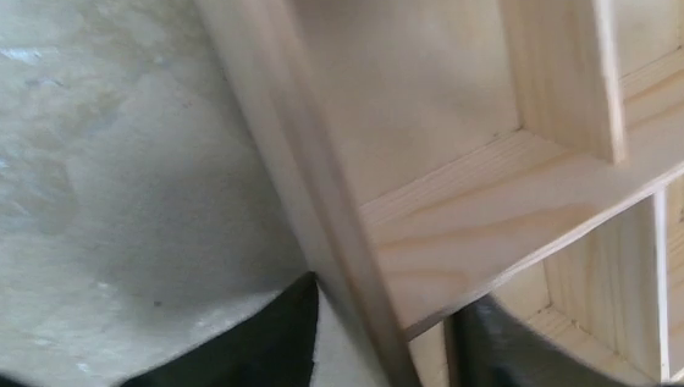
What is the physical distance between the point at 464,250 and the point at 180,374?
6.6 cm

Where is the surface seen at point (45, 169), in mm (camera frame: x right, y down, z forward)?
(-64, -5, 124)

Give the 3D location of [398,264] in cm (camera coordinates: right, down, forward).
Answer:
(1.4, 1.7, 12.4)

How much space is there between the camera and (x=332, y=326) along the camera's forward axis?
0.165m

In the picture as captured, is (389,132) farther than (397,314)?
Yes

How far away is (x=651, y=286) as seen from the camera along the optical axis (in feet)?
0.437

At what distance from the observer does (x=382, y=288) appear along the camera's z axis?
0.330ft

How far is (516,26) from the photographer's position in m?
0.141

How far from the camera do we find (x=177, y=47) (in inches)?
4.88

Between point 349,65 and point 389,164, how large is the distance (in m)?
0.030

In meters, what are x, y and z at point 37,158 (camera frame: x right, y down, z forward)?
(-0.065, -0.008, 0.122)

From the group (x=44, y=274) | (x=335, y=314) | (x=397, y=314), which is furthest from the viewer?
(x=335, y=314)

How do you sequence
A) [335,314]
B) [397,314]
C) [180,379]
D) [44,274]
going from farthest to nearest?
[335,314] > [44,274] > [397,314] > [180,379]

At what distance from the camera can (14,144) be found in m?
0.120

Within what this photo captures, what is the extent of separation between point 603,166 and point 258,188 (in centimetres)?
9.0

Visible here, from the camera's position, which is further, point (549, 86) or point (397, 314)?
point (549, 86)

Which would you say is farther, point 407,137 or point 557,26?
point 407,137

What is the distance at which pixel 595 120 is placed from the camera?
127 millimetres

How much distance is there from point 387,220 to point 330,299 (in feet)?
0.090

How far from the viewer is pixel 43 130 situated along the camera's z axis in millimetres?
121

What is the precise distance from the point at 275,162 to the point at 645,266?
102mm

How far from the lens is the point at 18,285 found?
0.426 feet

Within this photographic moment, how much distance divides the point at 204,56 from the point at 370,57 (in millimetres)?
41
